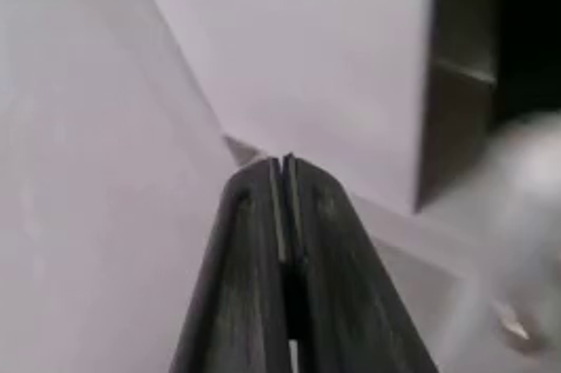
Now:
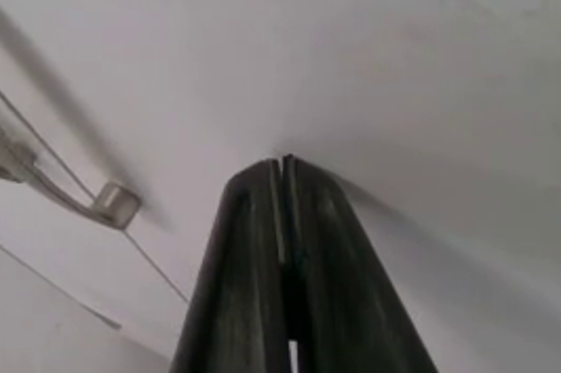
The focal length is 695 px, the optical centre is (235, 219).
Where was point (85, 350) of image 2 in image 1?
[217, 195]
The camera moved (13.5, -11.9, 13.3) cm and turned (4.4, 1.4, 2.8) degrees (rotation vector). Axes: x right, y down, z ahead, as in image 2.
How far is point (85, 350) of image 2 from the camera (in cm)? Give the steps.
Match in image 1: (217, 195)
Lens distortion: small
With the camera's turn undone = (217, 195) rotated by (-4.4, -1.4, -2.8) degrees = (200, 250)
Shift in x = 200 − 85 = 115 px
Pixels from centre = 200 − 235 = -35 px
Depth = (focal length × move right − pixels from centre × move ahead) / shift = (695 × 13.5 − (-35) × 13.3) / 115 = (9382.5 − (-465.5)) / 115 = 9848 / 115 = 85.6 cm
